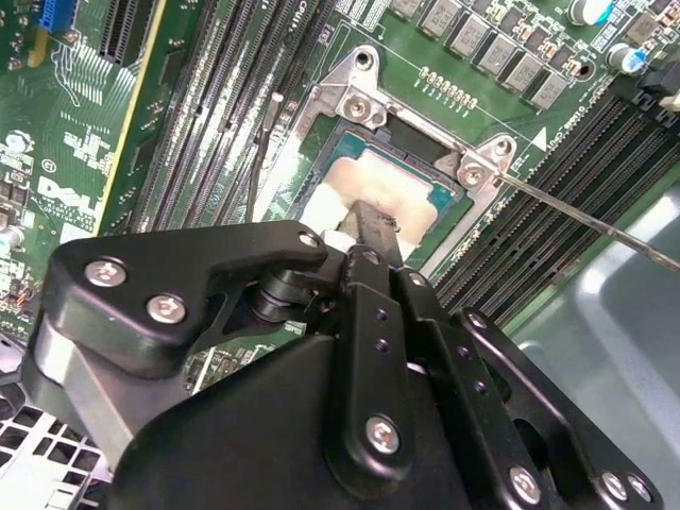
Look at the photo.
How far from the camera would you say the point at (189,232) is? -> I'd say 0.090 m.
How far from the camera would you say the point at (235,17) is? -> I'd say 0.127 m.
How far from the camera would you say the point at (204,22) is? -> I'd say 0.127 m.
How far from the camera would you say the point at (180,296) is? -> I'd say 0.072 m.
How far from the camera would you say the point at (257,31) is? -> I'd say 0.128 m.
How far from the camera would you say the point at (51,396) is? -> I'd say 0.073 m.
